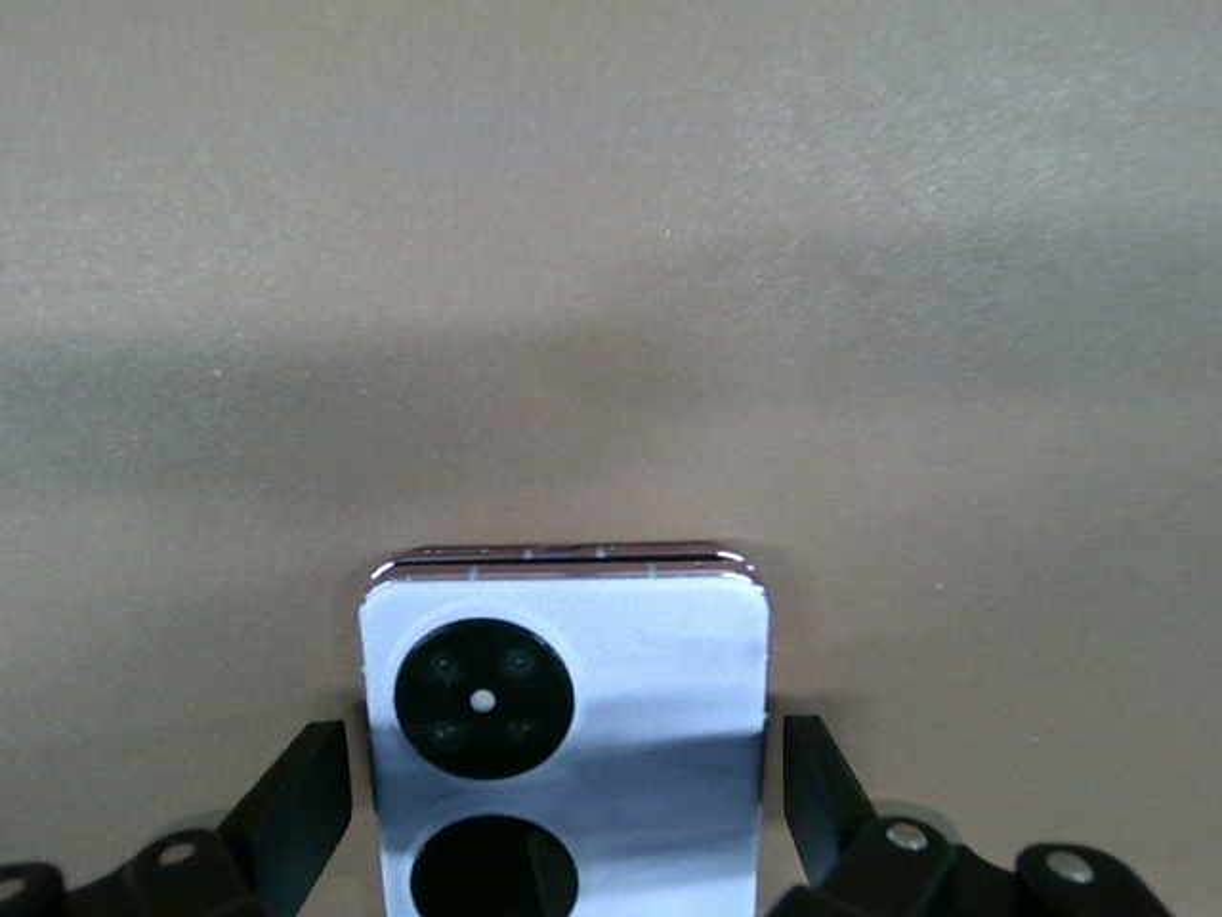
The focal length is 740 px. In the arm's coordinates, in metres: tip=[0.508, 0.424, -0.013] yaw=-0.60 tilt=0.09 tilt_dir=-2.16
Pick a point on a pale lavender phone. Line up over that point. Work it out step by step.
Pale lavender phone: pixel (568, 705)
Where the gripper would land: (567, 730)
Gap right in the picture ≈ 0.002 m
Gap up in the picture ≈ 0.022 m
Picture right, in the arm's axes = (cos(yaw), sin(yaw)) = (cos(-0.60), sin(-0.60)) = (0.825, -0.565)
Picture up, in the arm's axes = (-sin(yaw), cos(yaw)) = (0.565, 0.825)
Move = gap right · picture right + gap up · picture up = 0.002 · (0.825, -0.565) + 0.022 · (0.565, 0.825) = (0.014, 0.017) m
Goal = tip + move = (0.508, 0.424) + (0.014, 0.017) = (0.522, 0.441) m
Distance to move = √(0.014² + 0.017²) = 0.022 m
Lined up before the move (within 0.02 m)? 0.022 ≥ 0.02, so no
